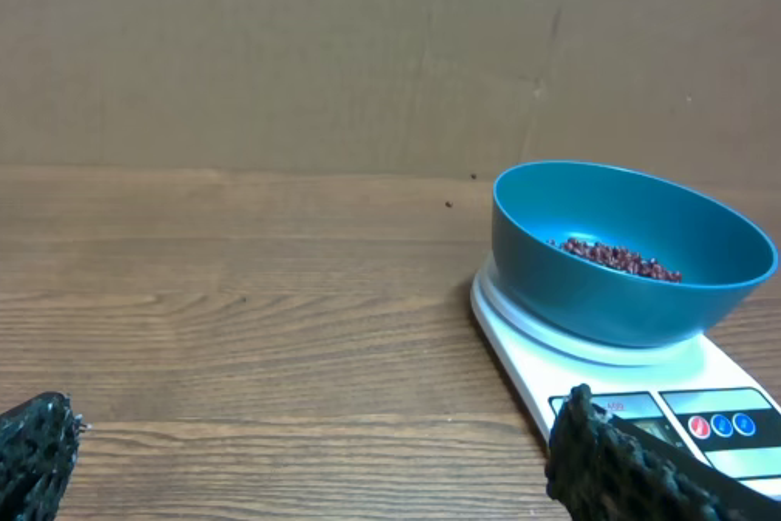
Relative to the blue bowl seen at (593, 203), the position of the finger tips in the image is lower.
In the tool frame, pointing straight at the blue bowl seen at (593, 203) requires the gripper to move down.
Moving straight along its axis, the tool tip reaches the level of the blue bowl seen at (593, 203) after 12.1 in.
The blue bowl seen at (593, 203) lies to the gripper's right.
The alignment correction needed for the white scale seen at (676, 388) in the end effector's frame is 8.6 in right and 5.6 in down.
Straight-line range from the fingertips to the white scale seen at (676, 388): 12.2 in.
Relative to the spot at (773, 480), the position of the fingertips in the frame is higher.
